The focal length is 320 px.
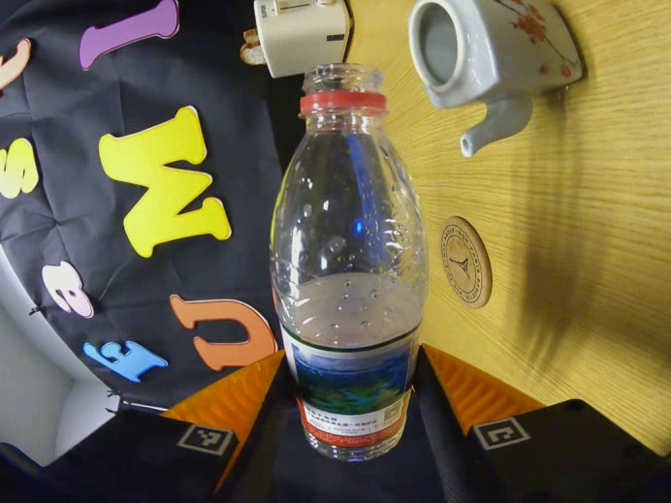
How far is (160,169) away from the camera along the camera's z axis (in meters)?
0.618

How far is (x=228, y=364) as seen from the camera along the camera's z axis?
834 mm

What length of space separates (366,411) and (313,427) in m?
0.034

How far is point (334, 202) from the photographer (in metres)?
0.091

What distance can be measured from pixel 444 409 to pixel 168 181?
73.1 cm

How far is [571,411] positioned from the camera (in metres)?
0.064

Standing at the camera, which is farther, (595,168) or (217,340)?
(217,340)

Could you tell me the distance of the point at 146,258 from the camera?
70.3 centimetres

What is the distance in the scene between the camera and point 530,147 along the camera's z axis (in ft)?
0.522

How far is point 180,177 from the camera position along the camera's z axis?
631 mm

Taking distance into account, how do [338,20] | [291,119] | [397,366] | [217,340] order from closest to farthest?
[397,366], [338,20], [291,119], [217,340]

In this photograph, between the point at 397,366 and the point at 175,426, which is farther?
the point at 397,366

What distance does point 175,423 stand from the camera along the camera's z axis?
0.071 metres

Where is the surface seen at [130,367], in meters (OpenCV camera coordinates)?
(-0.733, 0.487, 0.858)

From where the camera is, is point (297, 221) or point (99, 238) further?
point (99, 238)

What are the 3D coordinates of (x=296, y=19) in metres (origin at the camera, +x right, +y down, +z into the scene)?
(-0.067, -0.385, 0.334)

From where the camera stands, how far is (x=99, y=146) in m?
0.579

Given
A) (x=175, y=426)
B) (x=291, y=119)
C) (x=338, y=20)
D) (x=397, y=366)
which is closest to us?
(x=175, y=426)

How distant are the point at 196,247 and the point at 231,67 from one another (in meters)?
0.483

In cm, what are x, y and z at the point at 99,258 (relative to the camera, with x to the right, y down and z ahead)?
(-67.0, 4.0, 69.4)

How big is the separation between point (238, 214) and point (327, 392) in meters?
0.628

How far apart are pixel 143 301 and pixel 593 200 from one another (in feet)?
3.107

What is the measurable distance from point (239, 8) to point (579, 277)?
0.833m
